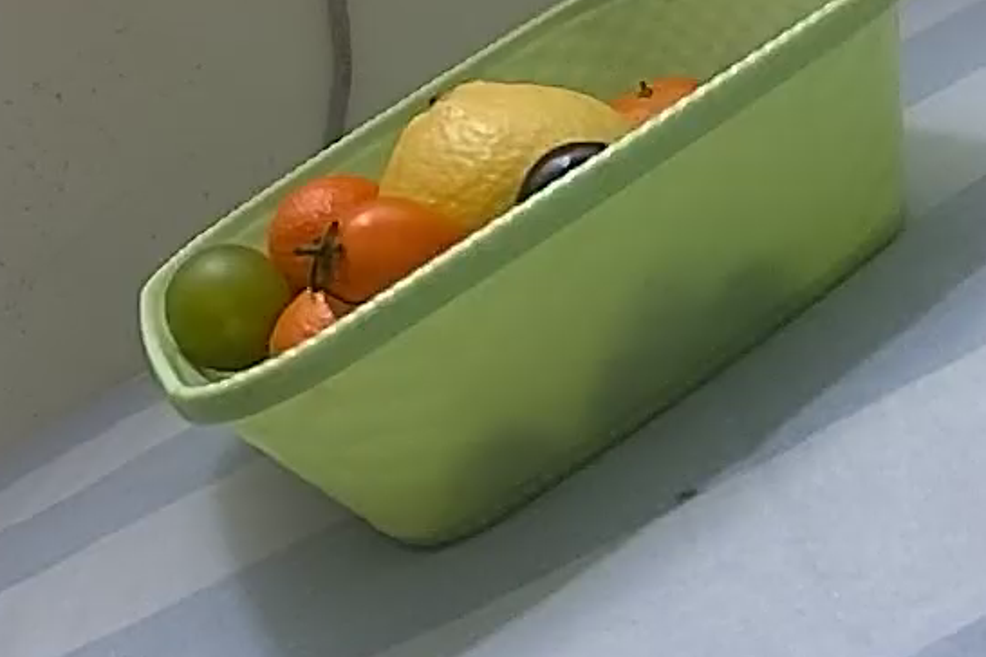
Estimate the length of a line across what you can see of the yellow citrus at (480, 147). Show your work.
Real size ~ 4.1 cm
Endpoints: (407, 197), (567, 89)
Apparent size = sqrt((567 - 407)**2 + (197 - 89)**2) = 193 px
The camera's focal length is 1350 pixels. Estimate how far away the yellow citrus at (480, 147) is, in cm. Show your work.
Depth = focal length * real size / apparent size = 1350 * 4.1 / 193 = 28.7 cm
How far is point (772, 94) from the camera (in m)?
0.229
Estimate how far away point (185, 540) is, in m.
0.337
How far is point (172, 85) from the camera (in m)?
0.513
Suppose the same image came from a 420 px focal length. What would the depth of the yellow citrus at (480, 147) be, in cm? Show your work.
Depth = focal length * real size / apparent size = 420 * 4.1 / 193 = 8.9 cm
